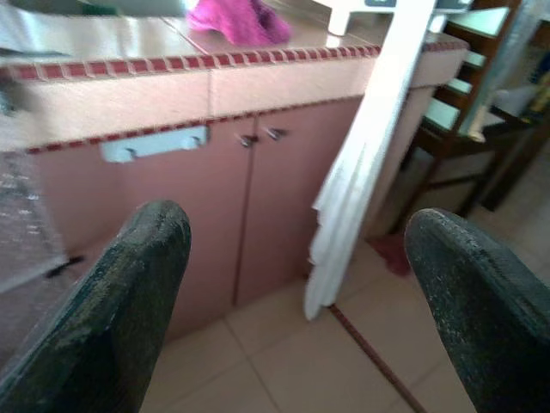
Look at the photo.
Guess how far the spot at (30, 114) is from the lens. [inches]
Roughly 13.2 in.
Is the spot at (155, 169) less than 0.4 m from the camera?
no
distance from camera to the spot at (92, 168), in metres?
Its depth is about 0.460 m.
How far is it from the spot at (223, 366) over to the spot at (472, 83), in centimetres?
About 97.9 cm, straight-line.
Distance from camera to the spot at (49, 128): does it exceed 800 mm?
no
